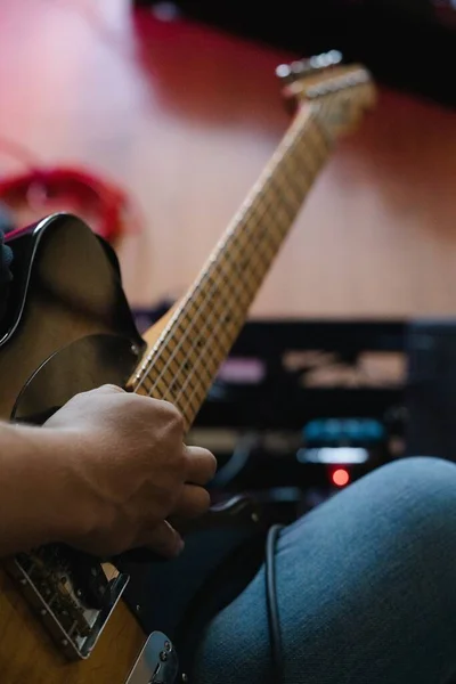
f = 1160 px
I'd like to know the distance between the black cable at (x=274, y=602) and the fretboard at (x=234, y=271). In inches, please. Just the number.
16.6

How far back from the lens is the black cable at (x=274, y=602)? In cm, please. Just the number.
121.8

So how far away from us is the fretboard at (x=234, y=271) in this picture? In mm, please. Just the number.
1433

